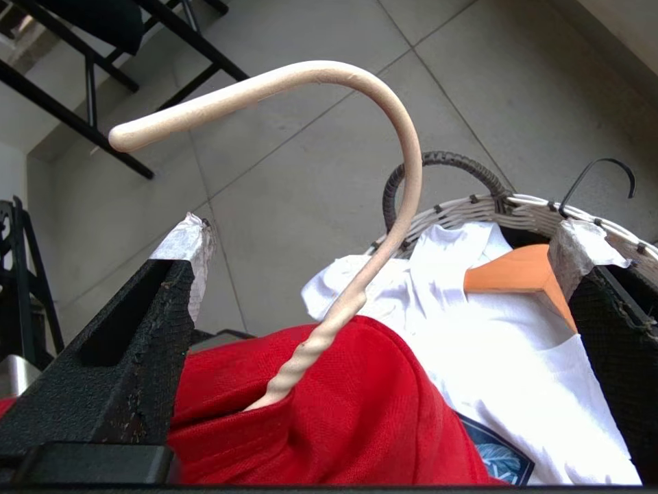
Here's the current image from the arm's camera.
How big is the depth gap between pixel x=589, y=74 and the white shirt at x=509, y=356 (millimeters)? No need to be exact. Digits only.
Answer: 377
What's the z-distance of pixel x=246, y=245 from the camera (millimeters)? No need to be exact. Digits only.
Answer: 1052
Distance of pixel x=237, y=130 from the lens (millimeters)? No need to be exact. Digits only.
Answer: 1187
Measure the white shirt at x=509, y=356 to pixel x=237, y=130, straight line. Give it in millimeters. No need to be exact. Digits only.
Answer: 985
